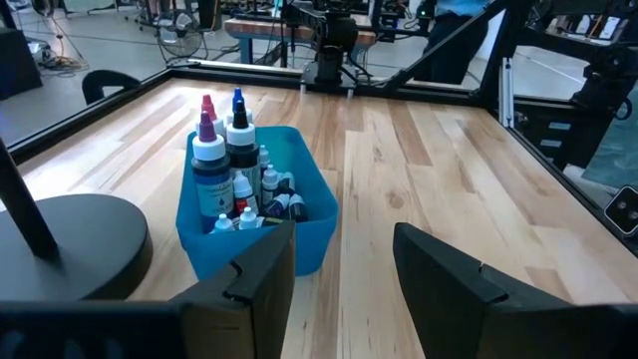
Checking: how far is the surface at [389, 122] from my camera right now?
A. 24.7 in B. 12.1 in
A
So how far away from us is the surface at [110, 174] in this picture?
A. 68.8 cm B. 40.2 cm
B
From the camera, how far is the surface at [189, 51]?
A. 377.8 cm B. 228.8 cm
A
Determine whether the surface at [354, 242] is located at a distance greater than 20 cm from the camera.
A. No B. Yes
B
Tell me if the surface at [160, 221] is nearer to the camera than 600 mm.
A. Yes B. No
A
